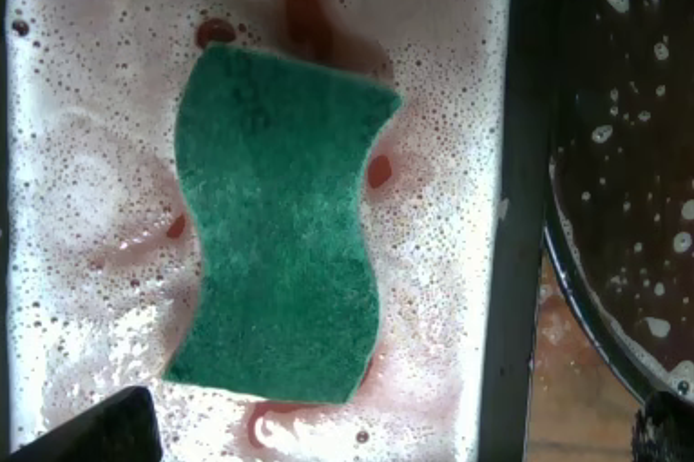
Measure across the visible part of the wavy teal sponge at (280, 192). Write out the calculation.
Actual span ≈ 11.4 cm
Endpoints: (260, 396), (293, 63)
Span in the image = √((293 − 260)² + (396 − 63)²) = 335 px
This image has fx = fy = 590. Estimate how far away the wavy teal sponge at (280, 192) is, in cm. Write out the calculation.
Depth = focal length × actual span ÷ span in the image = 590 × 11.4 ÷ 335 = 20.1 cm
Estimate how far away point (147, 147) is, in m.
0.205
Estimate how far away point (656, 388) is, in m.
0.262
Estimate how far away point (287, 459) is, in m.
0.228
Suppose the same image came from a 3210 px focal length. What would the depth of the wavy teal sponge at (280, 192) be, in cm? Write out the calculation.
Depth = focal length × actual span ÷ span in the image = 3210 × 11.4 ÷ 335 = 109.2 cm
